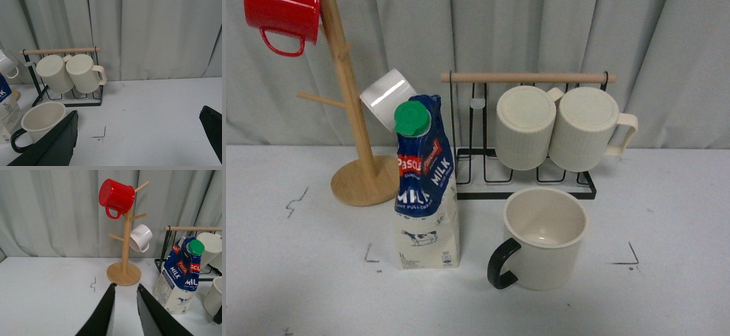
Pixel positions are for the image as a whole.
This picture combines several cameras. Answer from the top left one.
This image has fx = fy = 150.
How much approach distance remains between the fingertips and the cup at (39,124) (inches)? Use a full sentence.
Projected onto the approach axis, the distance from the fingertips to the cup at (39,124) comes to 7 in.
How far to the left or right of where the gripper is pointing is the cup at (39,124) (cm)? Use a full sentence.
The side-to-side move that centers the gripper on the cup at (39,124) is 21 cm to the left.
